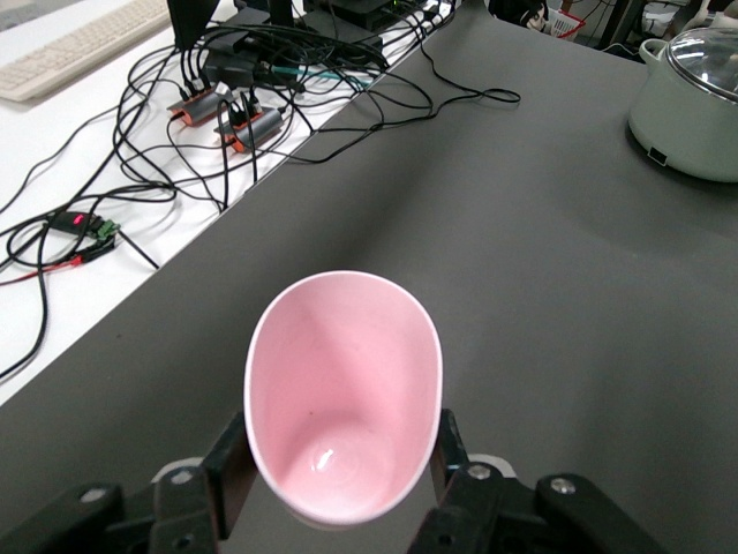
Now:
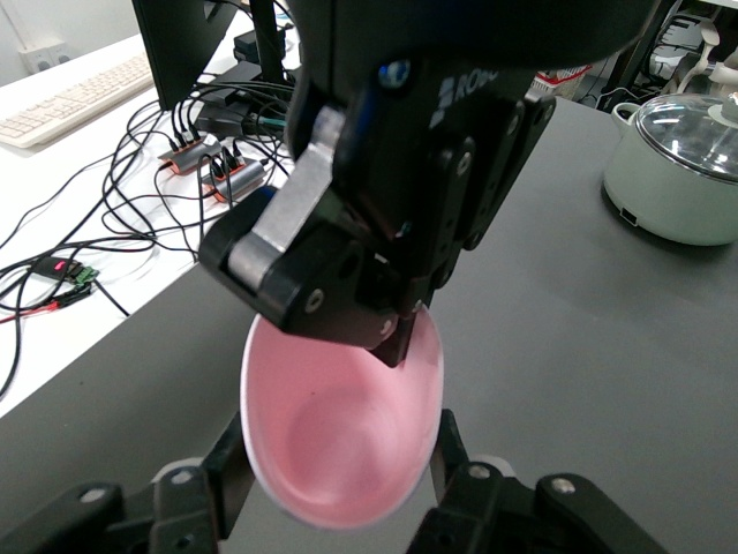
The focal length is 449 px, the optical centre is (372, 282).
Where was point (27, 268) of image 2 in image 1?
[43, 223]
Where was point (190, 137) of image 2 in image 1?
[201, 86]
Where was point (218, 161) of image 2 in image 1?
[235, 107]
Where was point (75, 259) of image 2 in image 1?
[94, 212]
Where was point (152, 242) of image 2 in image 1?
[174, 193]
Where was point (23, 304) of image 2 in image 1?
[45, 259]
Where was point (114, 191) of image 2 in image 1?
[124, 143]
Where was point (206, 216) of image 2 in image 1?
[230, 165]
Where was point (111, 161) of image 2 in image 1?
[116, 113]
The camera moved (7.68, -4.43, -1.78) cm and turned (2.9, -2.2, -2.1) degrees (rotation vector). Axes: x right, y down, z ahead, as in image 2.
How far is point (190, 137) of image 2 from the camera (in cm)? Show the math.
In image 1: (201, 86)
Lens distortion: small
With the camera's turn undone = (201, 86) rotated by (-2.9, 2.2, 2.1) degrees = (230, 109)
Parallax in x = 230 − 190 = 40 px
Pixels from centre = 230 − 372 = -142 px
Depth = (focal length × move right − pixels from centre × move ahead) / parallax = (449 × 7.68 − (-142) × (-1.78)) / 40 = (3448.32 − 252.76) / 40 = 3195.56 / 40 = 79.9 cm
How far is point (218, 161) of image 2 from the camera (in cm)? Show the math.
In image 1: (235, 107)
Lens distortion: small
With the camera's turn undone = (235, 107) rotated by (-2.9, 2.2, 2.1) degrees = (262, 130)
Parallax in x = 262 − 218 = 44 px
Pixels from centre = 262 − 372 = -110 px
Depth = (focal length × move right − pixels from centre × move ahead) / parallax = (449 × 7.68 − (-110) × (-1.78)) / 44 = (3448.32 − 195.8) / 44 = 3252.52 / 44 = 73.9 cm
